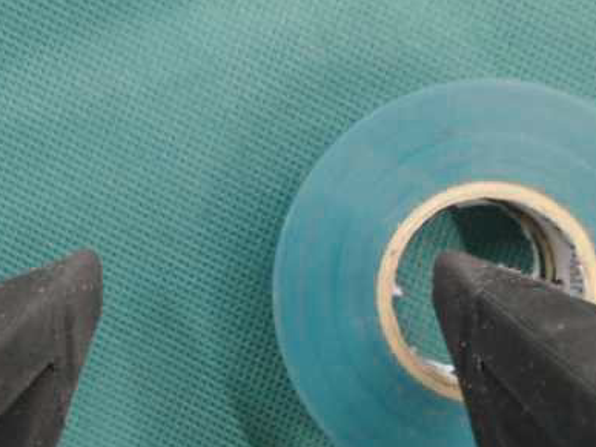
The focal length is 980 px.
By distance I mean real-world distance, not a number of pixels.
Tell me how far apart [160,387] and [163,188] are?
0.119ft

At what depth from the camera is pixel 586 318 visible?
0.113 metres

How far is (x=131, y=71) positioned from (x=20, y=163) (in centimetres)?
2.6

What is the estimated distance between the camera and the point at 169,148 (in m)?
0.175

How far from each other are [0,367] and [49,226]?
2.78 inches

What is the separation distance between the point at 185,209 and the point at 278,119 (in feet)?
0.077

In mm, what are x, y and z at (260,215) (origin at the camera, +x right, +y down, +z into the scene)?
(-7, -1, 177)

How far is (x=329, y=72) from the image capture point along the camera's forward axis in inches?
6.94

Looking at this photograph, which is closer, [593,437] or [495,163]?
[593,437]

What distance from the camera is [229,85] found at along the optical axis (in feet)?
0.575

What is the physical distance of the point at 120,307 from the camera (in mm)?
176

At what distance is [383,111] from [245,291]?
0.137ft

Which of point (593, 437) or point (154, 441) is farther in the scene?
point (154, 441)

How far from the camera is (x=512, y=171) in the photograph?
6.31 inches

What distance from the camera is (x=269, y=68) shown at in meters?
0.176

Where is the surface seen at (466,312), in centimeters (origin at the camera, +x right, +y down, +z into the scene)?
(2.4, 1.3, 14.1)

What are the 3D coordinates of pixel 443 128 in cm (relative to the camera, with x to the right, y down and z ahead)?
(2.4, -1.5, 16.1)

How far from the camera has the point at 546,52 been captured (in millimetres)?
178

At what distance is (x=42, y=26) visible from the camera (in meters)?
0.173

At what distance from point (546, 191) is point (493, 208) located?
18mm

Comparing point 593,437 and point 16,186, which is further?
point 16,186
